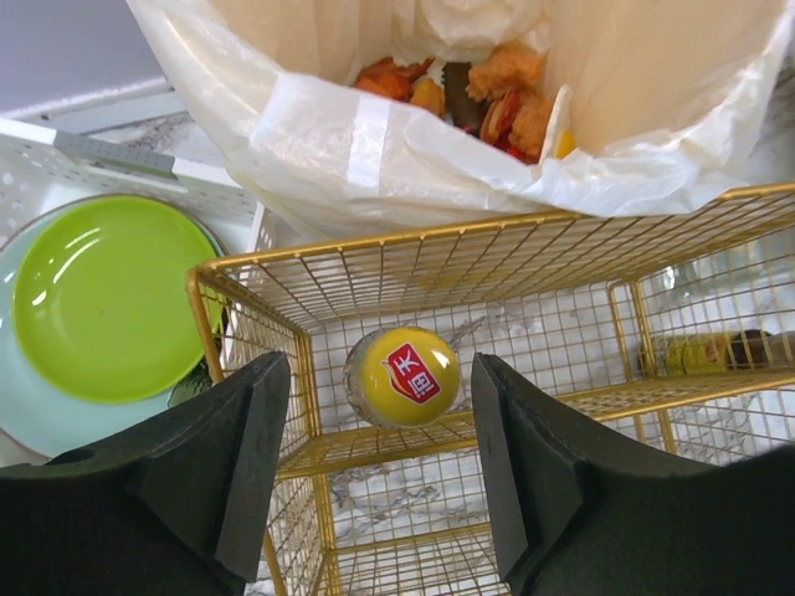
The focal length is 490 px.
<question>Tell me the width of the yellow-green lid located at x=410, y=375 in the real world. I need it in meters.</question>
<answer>0.032 m</answer>
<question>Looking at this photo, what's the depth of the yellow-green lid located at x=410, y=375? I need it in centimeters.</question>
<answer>15.7 cm</answer>
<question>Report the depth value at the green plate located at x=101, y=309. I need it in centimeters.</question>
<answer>36.0 cm</answer>
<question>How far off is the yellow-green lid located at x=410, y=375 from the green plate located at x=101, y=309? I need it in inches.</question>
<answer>12.0 in</answer>
